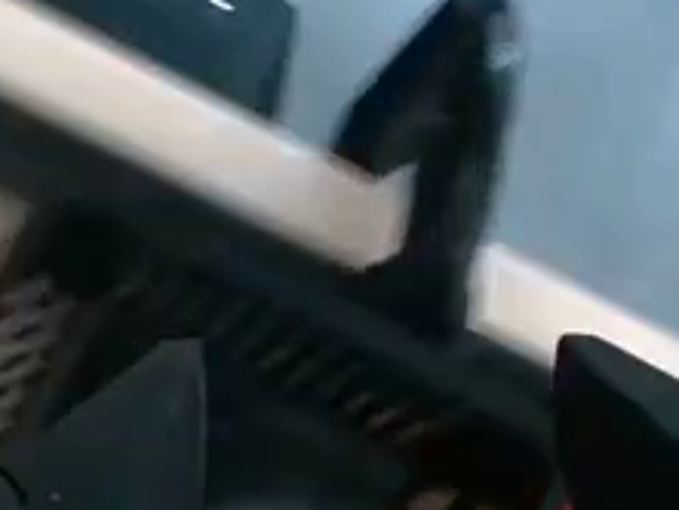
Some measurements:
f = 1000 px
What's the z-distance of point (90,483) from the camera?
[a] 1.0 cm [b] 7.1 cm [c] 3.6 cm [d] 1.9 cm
[b] 7.1 cm
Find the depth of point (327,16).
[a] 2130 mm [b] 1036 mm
[b] 1036 mm
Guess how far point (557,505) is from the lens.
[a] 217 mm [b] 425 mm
[a] 217 mm
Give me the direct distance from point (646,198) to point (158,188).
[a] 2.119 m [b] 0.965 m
[b] 0.965 m
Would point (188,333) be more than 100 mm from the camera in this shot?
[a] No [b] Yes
[b] Yes
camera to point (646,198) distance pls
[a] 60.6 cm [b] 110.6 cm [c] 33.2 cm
[b] 110.6 cm
